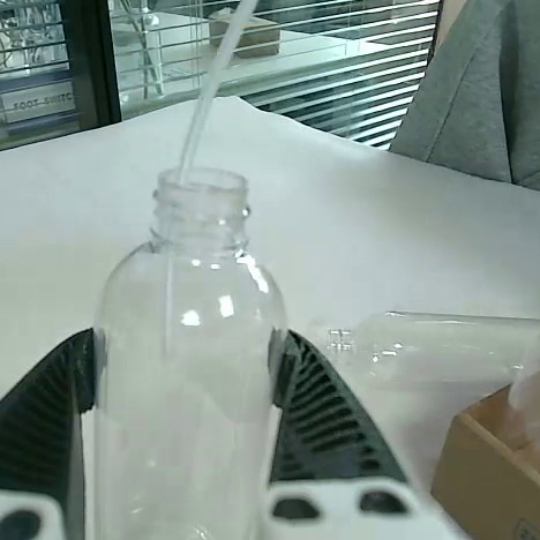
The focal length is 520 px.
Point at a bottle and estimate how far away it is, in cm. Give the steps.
Position in the image: (190, 327)
Edges: (96, 354), (280, 354)
Size in pixels = 280 − 96 = 184 px
Actual size ≈ 4.5 cm
Depth = focal length × actual size / size in pixels = 520 × 4.5 / 184 = 12.7 cm
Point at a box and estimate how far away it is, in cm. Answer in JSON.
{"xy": [490, 485], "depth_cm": 19.7}
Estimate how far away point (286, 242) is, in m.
0.433
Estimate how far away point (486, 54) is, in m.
0.451
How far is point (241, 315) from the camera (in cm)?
11.9
